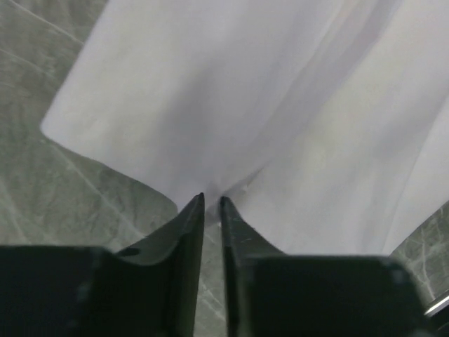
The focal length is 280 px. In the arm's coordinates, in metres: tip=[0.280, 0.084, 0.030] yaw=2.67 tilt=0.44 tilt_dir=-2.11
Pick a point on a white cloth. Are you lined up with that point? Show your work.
White cloth: pixel (317, 96)
Spot straight below the gripper: (213, 183)
Gap right in the picture ≈ 0.057 m
Gap up in the picture ≈ 0.053 m
Picture right, in the arm's axes = (cos(yaw), sin(yaw)) = (cos(2.67), sin(2.67)) = (-0.891, 0.454)
Picture up, in the arm's axes = (-sin(yaw), cos(yaw)) = (-0.454, -0.891)
Move = gap right * picture right + gap up * picture up = 0.057 * (-0.891, 0.454) + 0.053 * (-0.454, -0.891) = (-0.075, -0.021) m
Goal = tip + move = (0.280, 0.084) + (-0.075, -0.021) = (0.205, 0.063) m
Length of the move = sqrt((-0.075)^2 + (-0.021)^2) = 0.078 m
Lined up (within 0.02 m)? 0.078 >= 0.02, so no
